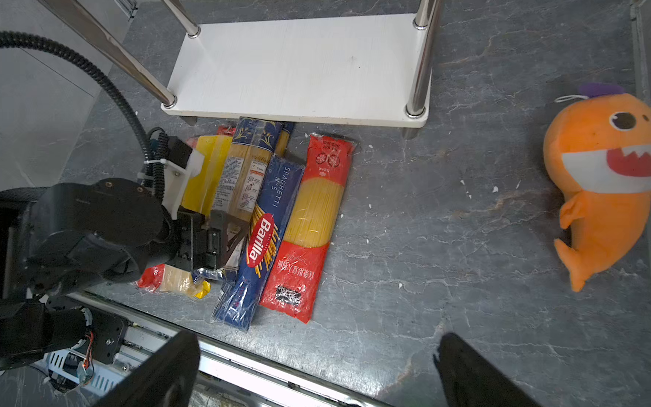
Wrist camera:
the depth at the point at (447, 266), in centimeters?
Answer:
The camera is 38.5 cm from the point at (447, 266).
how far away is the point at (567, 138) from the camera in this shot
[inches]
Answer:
That's 12.8 in.
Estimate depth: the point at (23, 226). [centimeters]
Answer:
17.7 cm, roughly.
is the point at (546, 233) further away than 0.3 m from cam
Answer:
Yes
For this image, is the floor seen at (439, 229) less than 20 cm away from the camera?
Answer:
No
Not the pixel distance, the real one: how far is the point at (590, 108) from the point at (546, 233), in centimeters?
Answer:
roughly 16.2 cm
